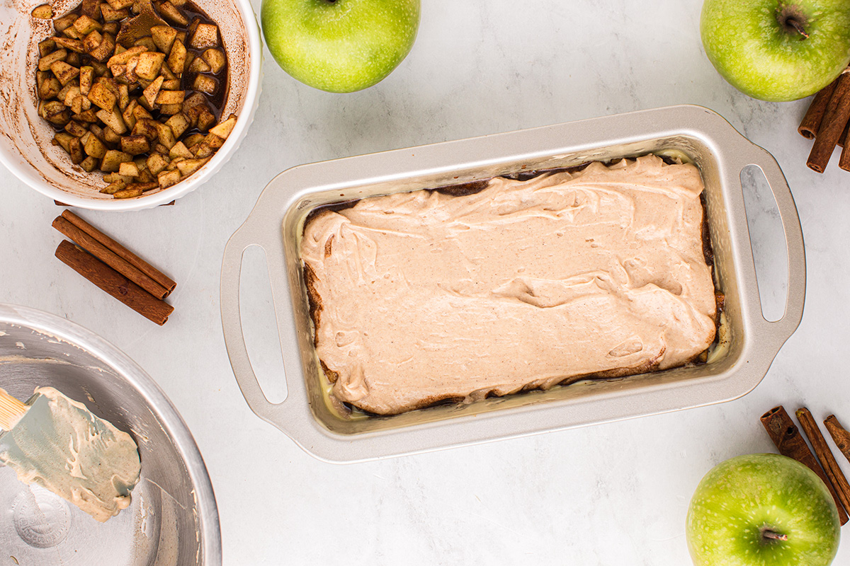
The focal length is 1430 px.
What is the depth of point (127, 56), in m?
0.715
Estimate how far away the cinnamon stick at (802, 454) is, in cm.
74.9
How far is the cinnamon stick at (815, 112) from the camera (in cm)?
74.6
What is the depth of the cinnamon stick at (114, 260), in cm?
75.3
